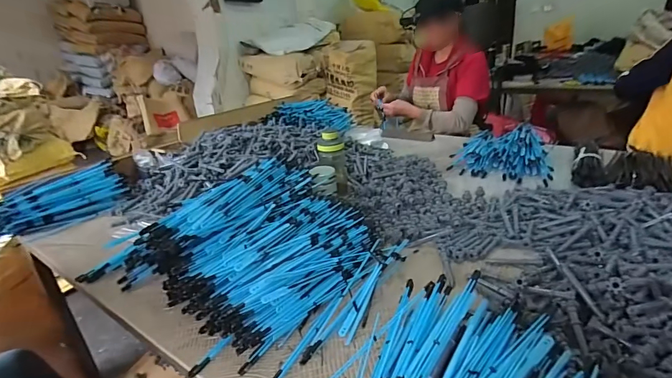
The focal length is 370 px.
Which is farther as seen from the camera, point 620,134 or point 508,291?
point 620,134

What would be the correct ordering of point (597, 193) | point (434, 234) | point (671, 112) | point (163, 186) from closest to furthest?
point (434, 234) → point (597, 193) → point (163, 186) → point (671, 112)

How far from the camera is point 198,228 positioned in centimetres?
65.4

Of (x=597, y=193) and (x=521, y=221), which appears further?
(x=597, y=193)

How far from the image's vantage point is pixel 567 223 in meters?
0.737

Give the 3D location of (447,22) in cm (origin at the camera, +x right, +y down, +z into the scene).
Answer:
(45.0, -67.1, 150.7)

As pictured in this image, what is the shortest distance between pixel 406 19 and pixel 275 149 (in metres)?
0.851

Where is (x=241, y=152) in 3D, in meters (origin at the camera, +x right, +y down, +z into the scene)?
(-0.273, -0.105, 1.076)

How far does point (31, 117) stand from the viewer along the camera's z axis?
5.730ft

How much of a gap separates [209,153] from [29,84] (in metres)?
1.123

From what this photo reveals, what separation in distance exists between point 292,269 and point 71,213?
747mm

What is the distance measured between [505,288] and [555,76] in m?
2.364

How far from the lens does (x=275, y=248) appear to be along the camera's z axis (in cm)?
64.3

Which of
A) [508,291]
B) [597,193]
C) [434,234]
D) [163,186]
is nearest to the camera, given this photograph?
[508,291]

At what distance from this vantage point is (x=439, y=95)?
1.600 m

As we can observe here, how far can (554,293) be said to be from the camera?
22.21 inches

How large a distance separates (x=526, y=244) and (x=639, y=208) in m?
0.251

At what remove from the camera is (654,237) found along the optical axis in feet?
2.110

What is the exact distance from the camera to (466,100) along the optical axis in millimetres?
1527

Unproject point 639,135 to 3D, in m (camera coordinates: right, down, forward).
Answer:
(1.349, -0.239, 1.658)

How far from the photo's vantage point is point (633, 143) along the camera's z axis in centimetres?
169.0

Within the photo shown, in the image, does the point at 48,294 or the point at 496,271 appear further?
the point at 48,294

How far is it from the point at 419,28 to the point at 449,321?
4.570 ft
